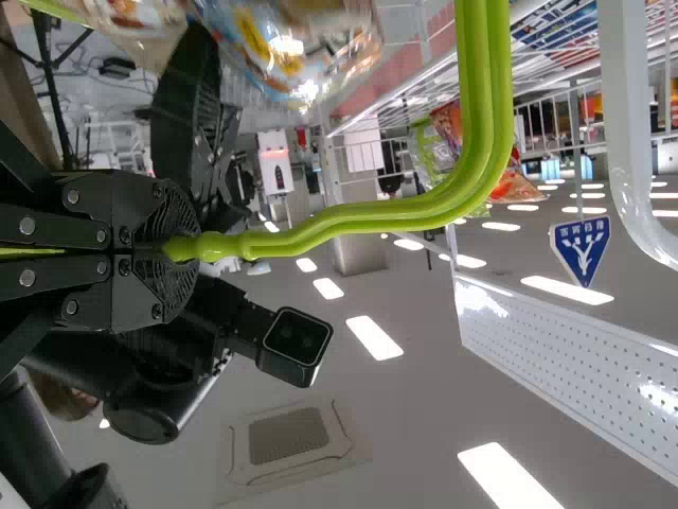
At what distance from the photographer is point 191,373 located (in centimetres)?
28.5

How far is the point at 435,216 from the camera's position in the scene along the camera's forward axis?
153 mm

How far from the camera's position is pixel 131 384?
0.293 meters

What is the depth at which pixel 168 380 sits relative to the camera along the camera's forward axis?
286mm

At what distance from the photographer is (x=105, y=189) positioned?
0.476 feet
